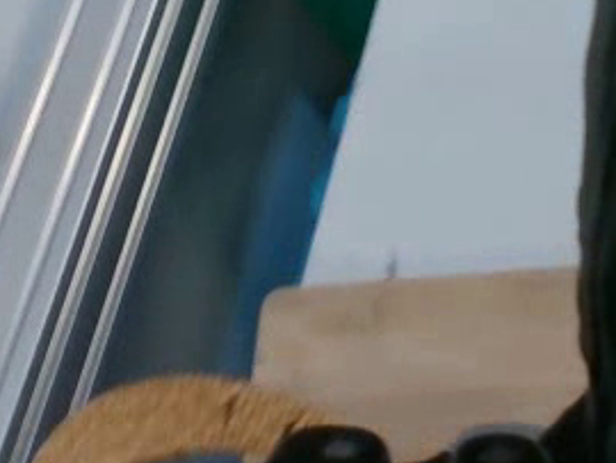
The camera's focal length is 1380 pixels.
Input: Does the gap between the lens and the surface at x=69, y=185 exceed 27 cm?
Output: yes
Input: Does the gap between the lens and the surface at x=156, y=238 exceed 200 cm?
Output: no
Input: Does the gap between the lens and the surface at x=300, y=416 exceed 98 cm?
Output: no
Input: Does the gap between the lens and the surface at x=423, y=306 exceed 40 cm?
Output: yes
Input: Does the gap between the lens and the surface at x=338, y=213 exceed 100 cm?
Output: no
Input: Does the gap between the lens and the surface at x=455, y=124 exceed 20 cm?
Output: yes
